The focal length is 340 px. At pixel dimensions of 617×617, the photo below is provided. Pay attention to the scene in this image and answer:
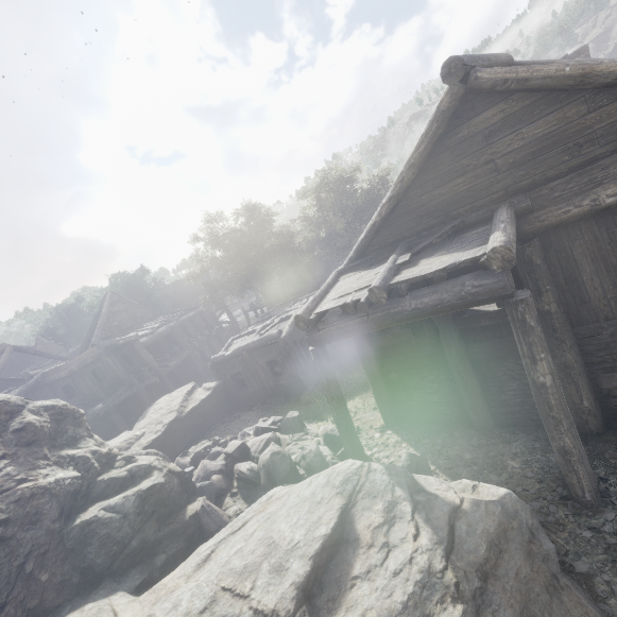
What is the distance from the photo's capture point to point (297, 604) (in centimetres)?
447

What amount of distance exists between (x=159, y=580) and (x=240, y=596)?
2.89 m

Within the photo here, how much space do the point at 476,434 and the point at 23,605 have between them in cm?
932

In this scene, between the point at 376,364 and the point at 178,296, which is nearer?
the point at 376,364

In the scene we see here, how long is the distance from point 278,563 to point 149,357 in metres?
18.2

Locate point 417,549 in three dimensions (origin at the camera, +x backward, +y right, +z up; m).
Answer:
(-4.83, 1.58, -3.48)

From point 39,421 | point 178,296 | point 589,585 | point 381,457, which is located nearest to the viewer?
point 589,585

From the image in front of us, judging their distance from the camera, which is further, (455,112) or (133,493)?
(133,493)

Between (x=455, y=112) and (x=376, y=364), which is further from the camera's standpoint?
(x=376, y=364)

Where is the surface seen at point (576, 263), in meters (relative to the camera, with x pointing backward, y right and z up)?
(-6.63, 5.19, 0.85)

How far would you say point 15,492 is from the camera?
18.8 ft

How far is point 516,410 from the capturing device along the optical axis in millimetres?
8134

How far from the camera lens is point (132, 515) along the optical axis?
703 cm

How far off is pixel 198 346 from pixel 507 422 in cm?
2398

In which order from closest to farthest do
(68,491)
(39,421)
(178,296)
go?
1. (68,491)
2. (39,421)
3. (178,296)

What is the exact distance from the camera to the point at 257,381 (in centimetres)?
1655

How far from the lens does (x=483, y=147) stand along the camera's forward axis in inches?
268

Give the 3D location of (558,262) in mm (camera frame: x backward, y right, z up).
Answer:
(-6790, 4958, 896)

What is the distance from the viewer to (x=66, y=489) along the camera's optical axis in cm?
663

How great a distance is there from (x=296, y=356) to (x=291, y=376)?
992mm

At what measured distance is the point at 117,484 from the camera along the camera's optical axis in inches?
299

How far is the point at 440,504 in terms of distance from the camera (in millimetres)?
5427

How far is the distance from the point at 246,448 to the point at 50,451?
190 inches
